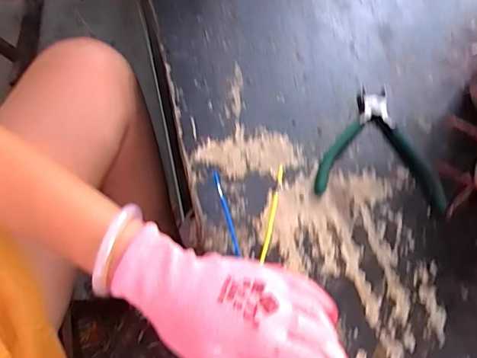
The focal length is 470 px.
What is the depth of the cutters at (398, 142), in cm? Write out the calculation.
Opposite edges: (313, 189), (443, 189)
Actual size ≈ 13.5 cm
Size in the image = 443 − 313 = 130 px
Distance from the camera = focal length × actual size / size in the image = 470 × 13.5 / 130 = 48.8 cm
